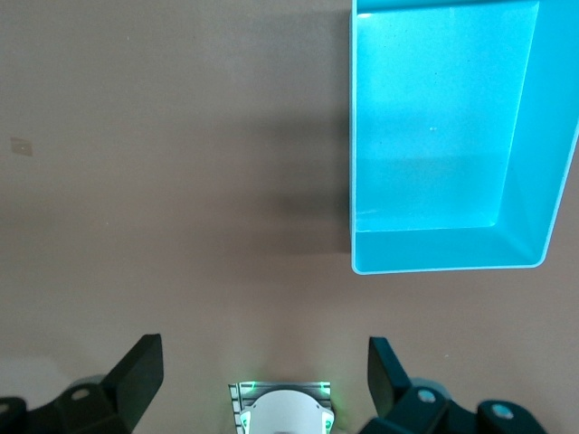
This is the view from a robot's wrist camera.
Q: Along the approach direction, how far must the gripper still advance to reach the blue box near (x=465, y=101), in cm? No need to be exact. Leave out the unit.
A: 31
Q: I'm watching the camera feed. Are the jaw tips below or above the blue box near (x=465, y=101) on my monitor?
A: below
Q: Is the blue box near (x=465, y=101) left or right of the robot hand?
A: right
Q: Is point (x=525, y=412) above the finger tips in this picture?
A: no
